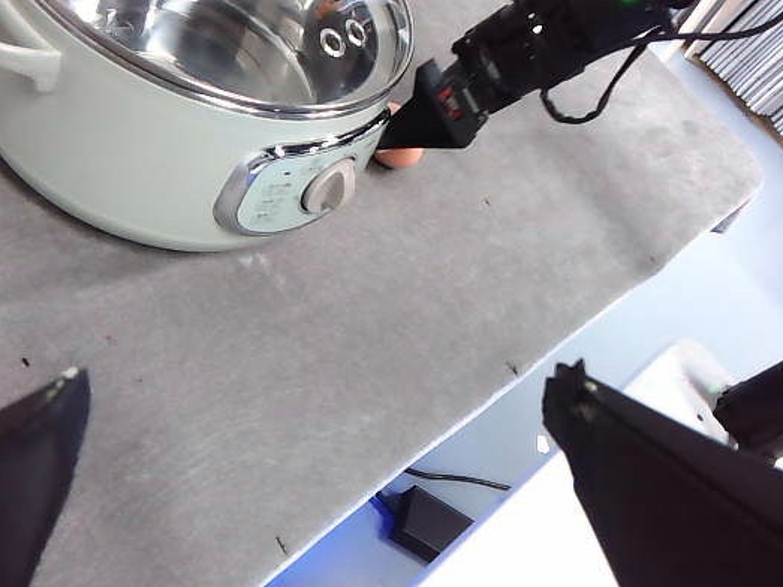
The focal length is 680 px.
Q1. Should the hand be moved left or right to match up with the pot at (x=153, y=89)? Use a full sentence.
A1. Relative to the gripper, the pot is on the left.

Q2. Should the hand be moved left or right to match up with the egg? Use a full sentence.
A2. Relative to the gripper, the egg is on the right.

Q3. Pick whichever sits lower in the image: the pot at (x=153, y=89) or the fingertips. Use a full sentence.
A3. In the image, the fingertips appear lower than the pot at (x=153, y=89).

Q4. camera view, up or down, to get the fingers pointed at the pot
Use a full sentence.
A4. In the wrist camera image, pointing straight at the pot requires the gripper to move up.

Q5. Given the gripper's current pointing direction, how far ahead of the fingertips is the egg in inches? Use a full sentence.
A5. Along where the gripper points, the separation between its tips and the egg is 16.5 inches.

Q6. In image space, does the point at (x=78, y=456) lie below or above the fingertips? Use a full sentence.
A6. In the frame, the point at (x=78, y=456) is below the fingertips.

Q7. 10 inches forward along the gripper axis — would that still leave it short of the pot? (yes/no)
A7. no

